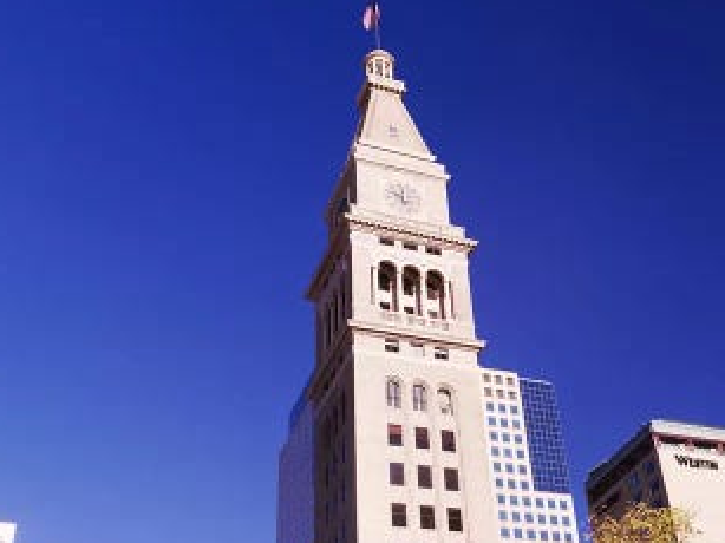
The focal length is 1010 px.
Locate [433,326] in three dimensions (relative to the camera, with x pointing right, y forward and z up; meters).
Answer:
(4.51, 63.91, -3.53)

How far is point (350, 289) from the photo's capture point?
6403cm

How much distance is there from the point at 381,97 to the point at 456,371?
26085 mm

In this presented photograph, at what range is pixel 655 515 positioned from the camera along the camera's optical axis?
4413cm

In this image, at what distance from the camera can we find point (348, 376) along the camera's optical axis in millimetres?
60935

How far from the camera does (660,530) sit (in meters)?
42.0

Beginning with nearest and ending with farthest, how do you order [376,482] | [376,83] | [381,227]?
[376,482]
[381,227]
[376,83]

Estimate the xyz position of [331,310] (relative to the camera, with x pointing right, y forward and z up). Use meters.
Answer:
(-1.98, 69.04, -2.64)

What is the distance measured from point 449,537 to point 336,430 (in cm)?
1147

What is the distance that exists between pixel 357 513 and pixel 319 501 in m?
10.4

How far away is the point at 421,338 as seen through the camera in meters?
62.9

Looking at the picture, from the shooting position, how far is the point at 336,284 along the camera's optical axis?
6885 cm

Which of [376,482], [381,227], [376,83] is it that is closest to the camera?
[376,482]

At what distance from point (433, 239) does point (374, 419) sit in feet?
51.4

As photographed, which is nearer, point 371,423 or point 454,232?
point 371,423

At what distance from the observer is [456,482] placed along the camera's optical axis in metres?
57.1

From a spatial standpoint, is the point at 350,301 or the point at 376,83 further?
the point at 376,83

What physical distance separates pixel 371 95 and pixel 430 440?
1240 inches

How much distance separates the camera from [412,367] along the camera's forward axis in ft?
201

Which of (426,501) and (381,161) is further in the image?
(381,161)

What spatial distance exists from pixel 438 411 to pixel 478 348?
6.31 m

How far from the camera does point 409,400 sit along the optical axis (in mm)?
59667

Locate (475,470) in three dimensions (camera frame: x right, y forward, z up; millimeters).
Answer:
(6511, 57636, -11495)
